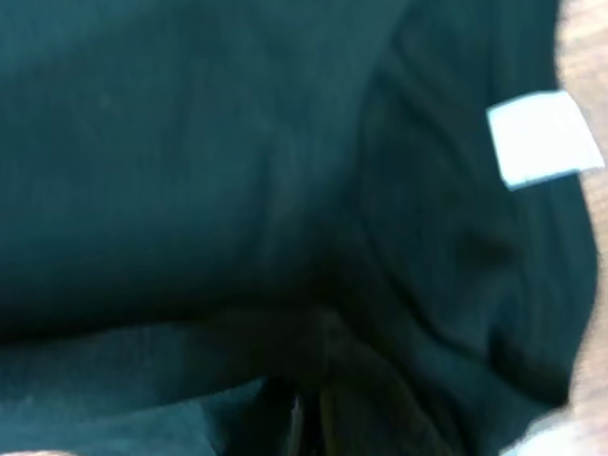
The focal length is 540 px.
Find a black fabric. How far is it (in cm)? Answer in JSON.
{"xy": [152, 202], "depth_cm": 22.7}
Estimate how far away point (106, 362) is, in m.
0.240
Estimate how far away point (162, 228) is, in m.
0.229
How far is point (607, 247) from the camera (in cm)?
20.7
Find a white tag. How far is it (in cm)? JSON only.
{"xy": [541, 134], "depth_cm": 20.2}
